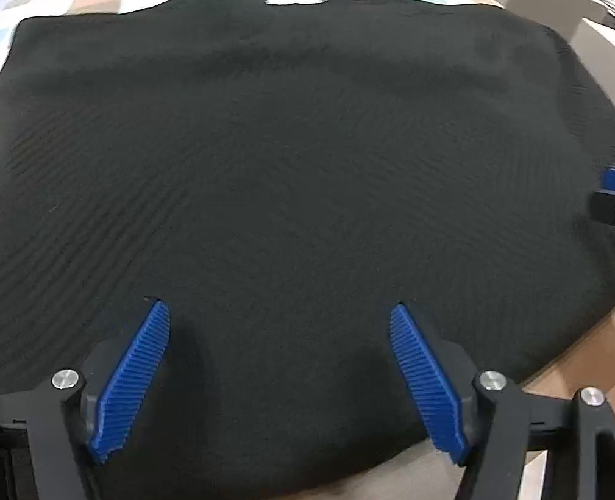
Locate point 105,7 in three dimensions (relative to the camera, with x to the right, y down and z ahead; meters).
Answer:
(-0.204, -0.245, 0.280)

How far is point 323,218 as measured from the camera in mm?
166

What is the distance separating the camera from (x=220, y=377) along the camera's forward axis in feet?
0.41

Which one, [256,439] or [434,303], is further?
[434,303]

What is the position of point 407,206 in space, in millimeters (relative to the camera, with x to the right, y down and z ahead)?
(49, -21, 179)

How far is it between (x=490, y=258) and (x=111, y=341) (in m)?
0.17

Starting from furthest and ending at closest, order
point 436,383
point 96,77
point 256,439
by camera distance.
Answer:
point 96,77 → point 256,439 → point 436,383

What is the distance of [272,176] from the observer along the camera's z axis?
173mm

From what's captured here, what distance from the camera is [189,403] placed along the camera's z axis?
0.382 feet

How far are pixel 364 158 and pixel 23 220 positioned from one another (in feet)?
0.57

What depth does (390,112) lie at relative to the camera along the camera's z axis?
0.21m

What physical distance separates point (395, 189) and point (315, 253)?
0.191 ft

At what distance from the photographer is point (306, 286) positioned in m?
0.15

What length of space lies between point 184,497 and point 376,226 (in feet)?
0.45

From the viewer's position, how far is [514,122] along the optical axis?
0.24m

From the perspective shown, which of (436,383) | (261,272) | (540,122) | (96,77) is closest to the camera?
(436,383)

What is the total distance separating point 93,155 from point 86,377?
13.3 centimetres

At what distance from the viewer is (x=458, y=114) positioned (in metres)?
0.23

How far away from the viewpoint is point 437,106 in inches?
9.01

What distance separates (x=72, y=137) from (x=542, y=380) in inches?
10.74

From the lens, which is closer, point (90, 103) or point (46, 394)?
point (46, 394)

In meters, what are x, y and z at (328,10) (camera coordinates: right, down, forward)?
(0.024, -0.218, 0.291)

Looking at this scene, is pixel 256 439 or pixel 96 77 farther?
pixel 96 77
